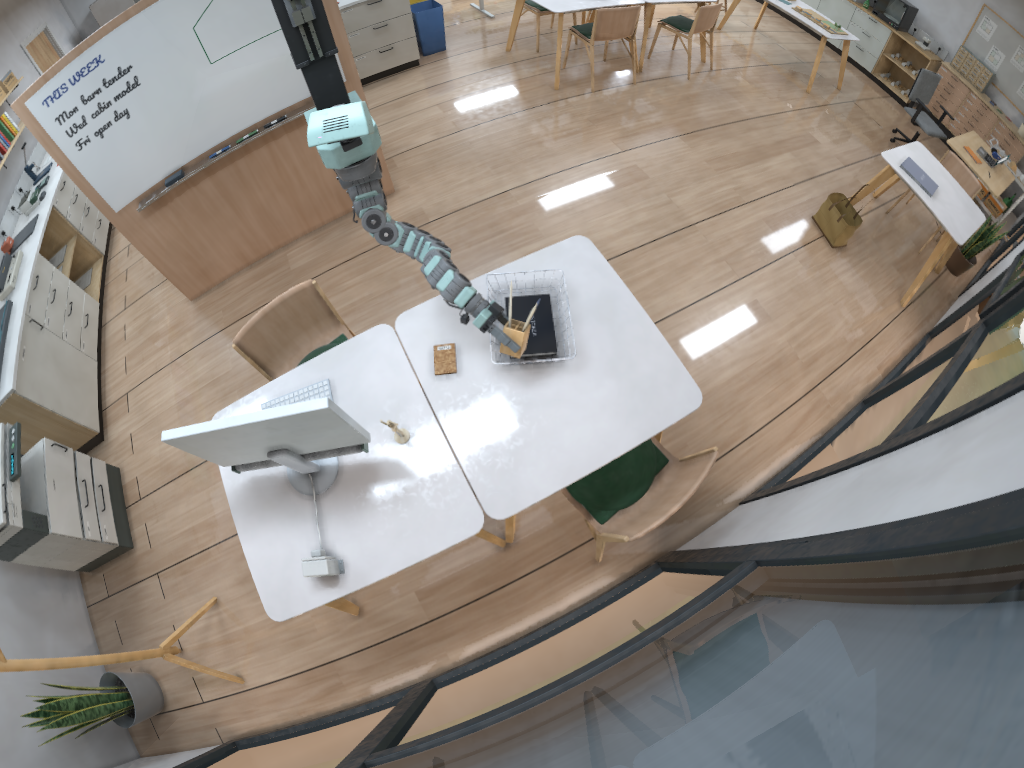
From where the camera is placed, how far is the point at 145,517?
6.680ft

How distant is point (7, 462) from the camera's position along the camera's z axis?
1.20 m

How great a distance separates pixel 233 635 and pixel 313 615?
1.750 ft

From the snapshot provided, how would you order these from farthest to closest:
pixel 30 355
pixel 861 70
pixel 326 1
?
pixel 861 70
pixel 30 355
pixel 326 1

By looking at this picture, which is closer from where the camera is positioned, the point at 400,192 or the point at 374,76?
the point at 400,192

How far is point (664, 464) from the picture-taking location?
1.65 metres

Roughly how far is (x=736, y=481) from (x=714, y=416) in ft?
1.17

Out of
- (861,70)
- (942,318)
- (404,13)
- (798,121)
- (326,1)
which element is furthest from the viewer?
(861,70)

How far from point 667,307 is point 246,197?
2564 millimetres

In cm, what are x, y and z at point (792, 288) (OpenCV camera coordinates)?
(179.5, -61.1, 246.8)

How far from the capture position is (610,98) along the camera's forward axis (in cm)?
320.5

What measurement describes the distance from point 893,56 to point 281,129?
7040 millimetres

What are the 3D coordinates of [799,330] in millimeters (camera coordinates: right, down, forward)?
(1748, -325, 2356)

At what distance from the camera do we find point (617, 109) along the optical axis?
3.14 metres

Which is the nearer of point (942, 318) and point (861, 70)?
point (942, 318)

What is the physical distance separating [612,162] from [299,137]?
2.07m

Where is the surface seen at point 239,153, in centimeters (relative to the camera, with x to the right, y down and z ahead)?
(-150.3, -127.1, 195.5)

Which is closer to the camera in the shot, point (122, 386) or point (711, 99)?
point (122, 386)

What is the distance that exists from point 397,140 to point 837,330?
3399mm

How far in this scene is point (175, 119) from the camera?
1.55m

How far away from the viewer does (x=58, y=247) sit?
2326mm

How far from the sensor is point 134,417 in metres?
2.28

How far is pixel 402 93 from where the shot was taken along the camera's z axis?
131.03 inches
